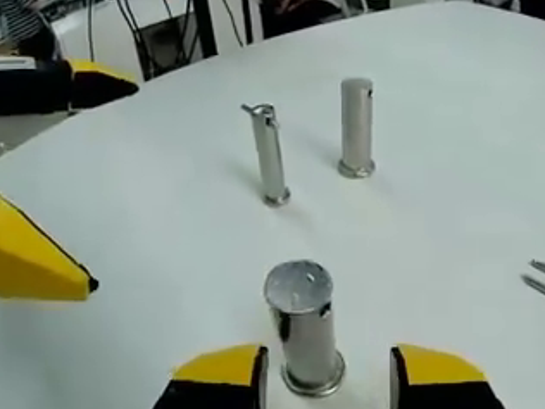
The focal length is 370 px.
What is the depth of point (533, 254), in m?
0.18
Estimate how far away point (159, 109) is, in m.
0.37
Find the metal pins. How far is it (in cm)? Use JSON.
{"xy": [304, 328], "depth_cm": 10.0}
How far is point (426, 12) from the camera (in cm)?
71.6
